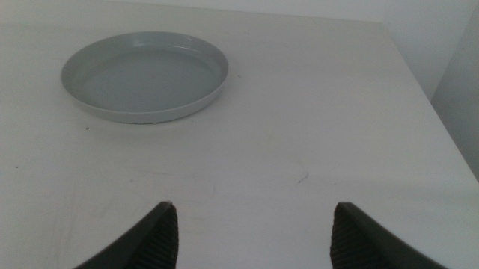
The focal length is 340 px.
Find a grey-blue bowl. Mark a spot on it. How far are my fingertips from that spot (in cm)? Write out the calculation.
Where the fingertips would meet: pixel (258, 223), depth ≈ 11.9 cm
Grey-blue bowl: pixel (144, 75), depth ≈ 41.2 cm
Ahead = object depth − fingertip depth = 41.2 − 11.9 = 29.3 cm
Right of the fingertips ≈ -12.2 cm
Down from the fingertips ≈ -10.3 cm
Straight-line distance = √(ahead² + right² + down²) = √(29.3² + (-12.2)² + (-10.3)²) = 33.4 cm
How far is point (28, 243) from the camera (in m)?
0.241
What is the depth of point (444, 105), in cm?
64.0
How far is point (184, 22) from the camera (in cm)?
54.7
